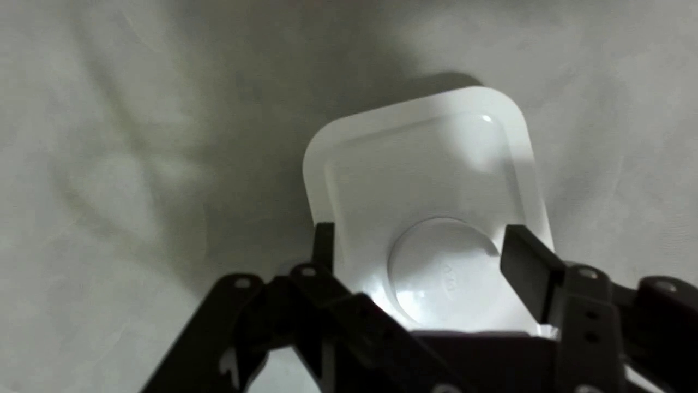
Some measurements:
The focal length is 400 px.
In this image, the depth of the point at (661,287) is roughly 4 inches.
In this photo, of the point at (450,110) and the point at (602,295), the more distant one is the point at (450,110).
The z-distance from the camera to the point at (19,258) is 8 inches.
